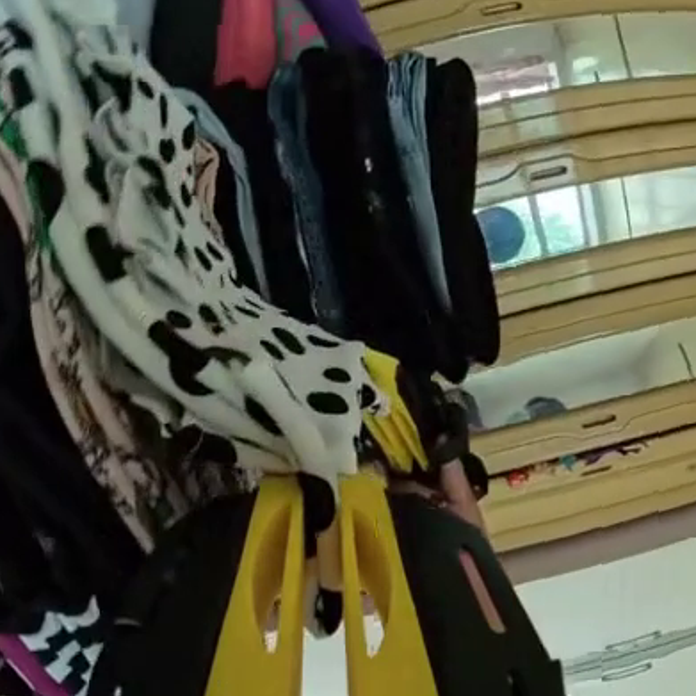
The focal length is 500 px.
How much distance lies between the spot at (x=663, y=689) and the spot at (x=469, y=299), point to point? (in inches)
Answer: 88.8 in
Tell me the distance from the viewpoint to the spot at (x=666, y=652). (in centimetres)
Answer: 162.1 cm
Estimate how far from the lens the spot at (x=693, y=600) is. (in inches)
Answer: 61.3 in
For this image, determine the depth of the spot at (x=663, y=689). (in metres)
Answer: 1.683 m
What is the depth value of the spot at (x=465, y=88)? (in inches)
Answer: 28.5 in
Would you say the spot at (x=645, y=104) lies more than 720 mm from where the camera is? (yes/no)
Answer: Yes
